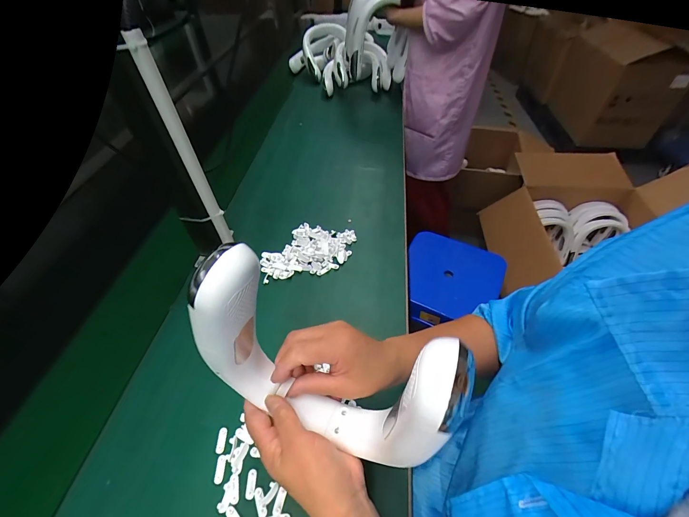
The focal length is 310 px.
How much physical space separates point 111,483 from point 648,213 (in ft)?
5.850

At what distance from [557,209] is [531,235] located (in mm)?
143

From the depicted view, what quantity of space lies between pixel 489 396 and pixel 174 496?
0.371 m

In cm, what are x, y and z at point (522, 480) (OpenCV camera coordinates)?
(12.3, 15.4, 21.7)

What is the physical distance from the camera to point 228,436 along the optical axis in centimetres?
39.4

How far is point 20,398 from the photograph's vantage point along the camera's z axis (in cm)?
50.2

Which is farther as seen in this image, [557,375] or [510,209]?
[510,209]

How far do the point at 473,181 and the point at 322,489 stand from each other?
54.25 inches

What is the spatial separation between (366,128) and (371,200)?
334 millimetres

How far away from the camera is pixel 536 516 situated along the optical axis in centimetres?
20.3

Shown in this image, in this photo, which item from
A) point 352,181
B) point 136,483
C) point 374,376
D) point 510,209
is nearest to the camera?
point 374,376

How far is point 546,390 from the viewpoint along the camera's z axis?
251mm

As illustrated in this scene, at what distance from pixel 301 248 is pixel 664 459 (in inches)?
20.10

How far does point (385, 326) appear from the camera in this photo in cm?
51.5

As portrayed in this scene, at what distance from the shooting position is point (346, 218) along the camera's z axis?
665 millimetres

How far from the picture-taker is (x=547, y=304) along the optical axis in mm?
270

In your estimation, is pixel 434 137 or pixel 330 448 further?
pixel 434 137

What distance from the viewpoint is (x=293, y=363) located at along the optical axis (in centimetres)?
28.6

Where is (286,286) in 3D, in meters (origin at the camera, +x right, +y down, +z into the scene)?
(-0.102, 0.049, 0.550)

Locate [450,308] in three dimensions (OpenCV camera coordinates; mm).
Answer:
(349, 165, 1030)

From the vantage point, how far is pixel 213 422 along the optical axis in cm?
40.6

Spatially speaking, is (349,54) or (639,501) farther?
(349,54)

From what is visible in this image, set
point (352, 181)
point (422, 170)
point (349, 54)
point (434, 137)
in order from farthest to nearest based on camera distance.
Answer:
point (422, 170), point (434, 137), point (349, 54), point (352, 181)
